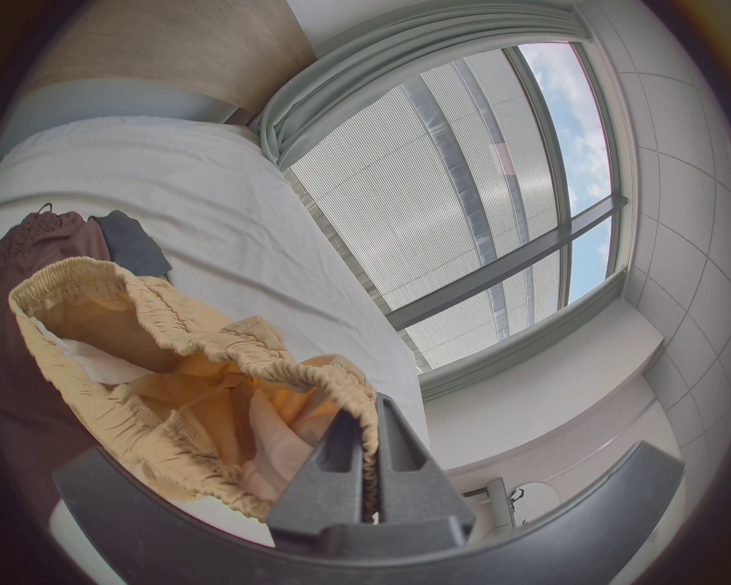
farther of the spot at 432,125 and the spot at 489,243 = the spot at 489,243
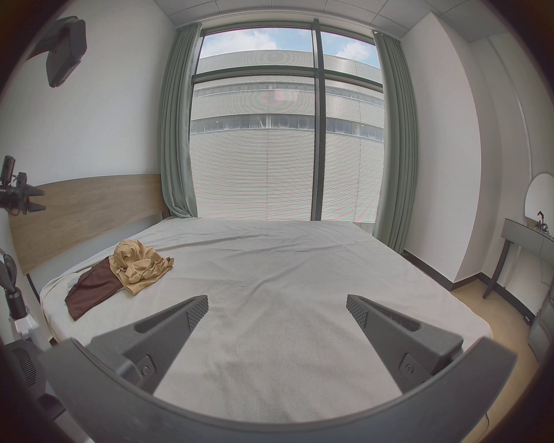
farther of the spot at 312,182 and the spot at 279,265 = the spot at 312,182
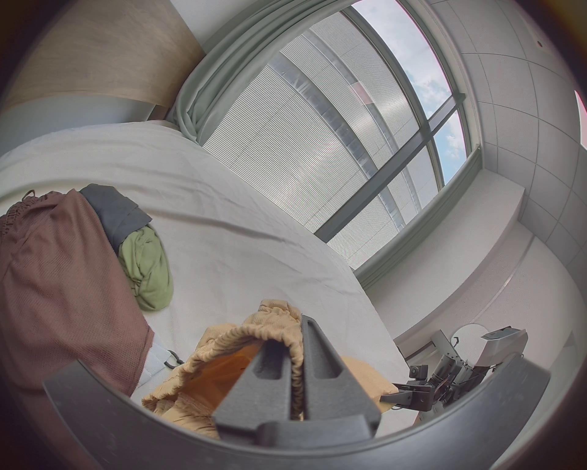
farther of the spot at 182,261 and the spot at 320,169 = the spot at 320,169
